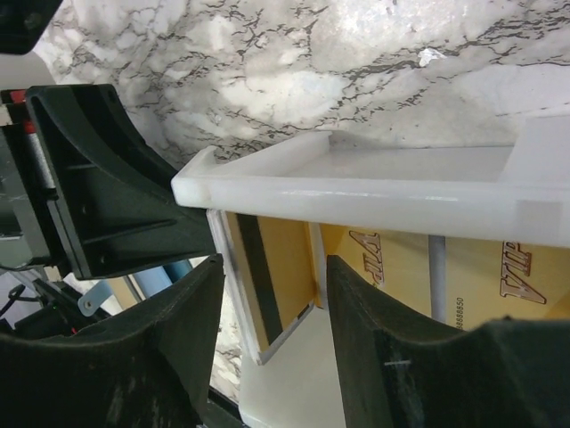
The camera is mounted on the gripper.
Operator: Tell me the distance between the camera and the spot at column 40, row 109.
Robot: 15.9 centimeters
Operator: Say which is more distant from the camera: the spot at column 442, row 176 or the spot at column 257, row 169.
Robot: The spot at column 257, row 169
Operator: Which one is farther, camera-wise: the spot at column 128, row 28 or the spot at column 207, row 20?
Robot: The spot at column 128, row 28
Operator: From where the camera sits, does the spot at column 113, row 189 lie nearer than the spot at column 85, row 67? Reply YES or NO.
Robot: YES
